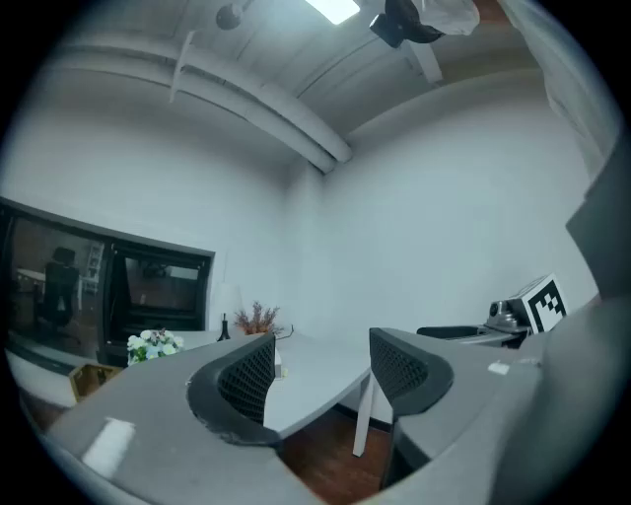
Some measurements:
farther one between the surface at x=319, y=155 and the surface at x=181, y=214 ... The surface at x=319, y=155
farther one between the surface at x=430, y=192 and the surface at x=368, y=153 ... The surface at x=368, y=153
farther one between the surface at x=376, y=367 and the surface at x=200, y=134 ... The surface at x=200, y=134
